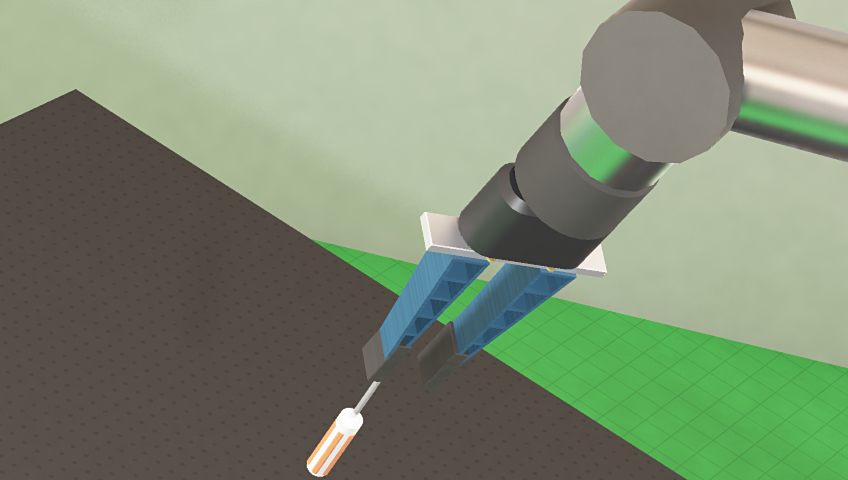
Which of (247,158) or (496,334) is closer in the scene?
(496,334)

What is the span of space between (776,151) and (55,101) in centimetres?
166.4

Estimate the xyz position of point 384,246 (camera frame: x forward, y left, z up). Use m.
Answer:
(4.058, 0.051, -0.008)

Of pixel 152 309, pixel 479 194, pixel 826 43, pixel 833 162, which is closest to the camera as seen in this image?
pixel 826 43

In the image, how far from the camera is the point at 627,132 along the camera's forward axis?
4.607 ft

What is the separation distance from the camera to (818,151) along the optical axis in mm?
1391

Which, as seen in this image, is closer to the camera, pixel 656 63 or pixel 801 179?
pixel 656 63

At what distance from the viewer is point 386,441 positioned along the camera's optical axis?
7.197 feet

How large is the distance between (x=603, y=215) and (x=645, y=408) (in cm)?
248.3

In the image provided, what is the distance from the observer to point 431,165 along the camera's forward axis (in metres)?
3.985

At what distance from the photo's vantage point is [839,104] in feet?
4.490

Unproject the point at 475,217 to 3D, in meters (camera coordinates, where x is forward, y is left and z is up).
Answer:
(1.500, -0.025, 0.011)

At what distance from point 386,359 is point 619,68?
0.262 m

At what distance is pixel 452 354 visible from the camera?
5.242ft

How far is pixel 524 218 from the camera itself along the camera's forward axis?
1.485 m

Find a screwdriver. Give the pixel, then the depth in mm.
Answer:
[338,437], 1661 mm

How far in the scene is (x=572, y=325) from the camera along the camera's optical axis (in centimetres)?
404.2

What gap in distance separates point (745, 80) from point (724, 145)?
2.568m
